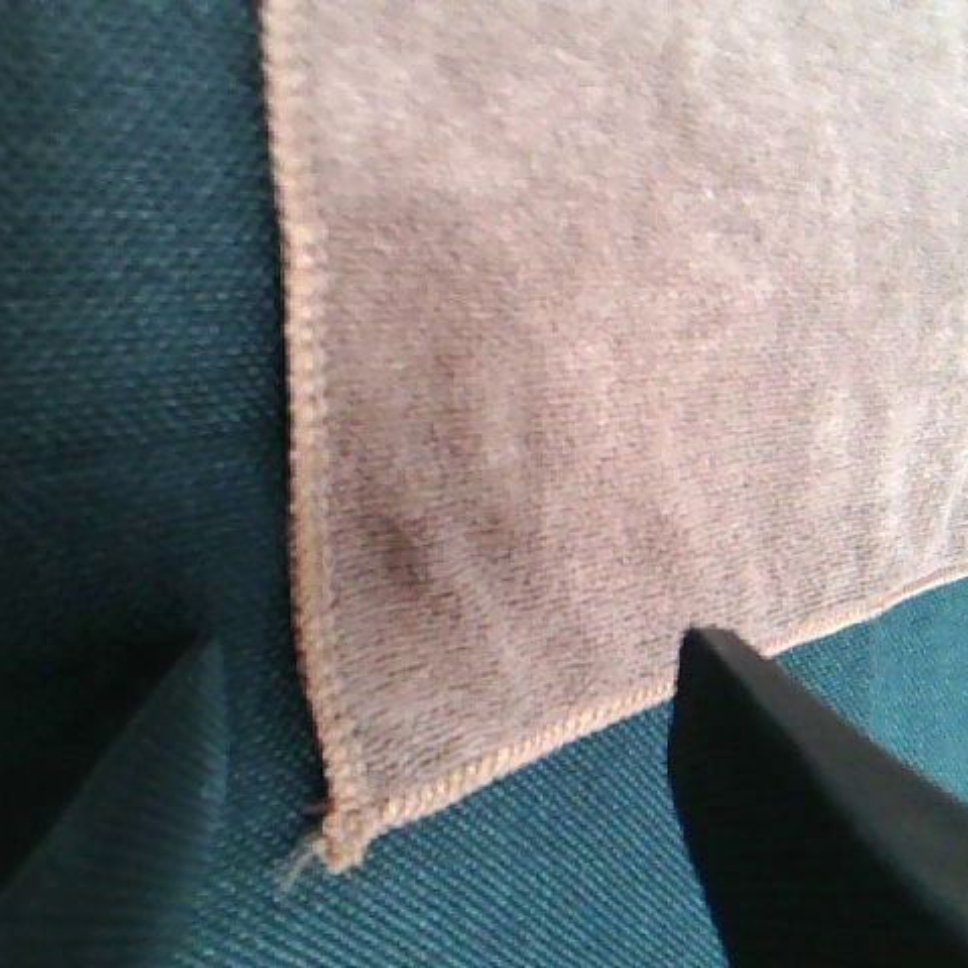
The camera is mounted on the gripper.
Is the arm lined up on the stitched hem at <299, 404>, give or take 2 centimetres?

no

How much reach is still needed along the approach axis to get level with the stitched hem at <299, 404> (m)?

0.018 metres

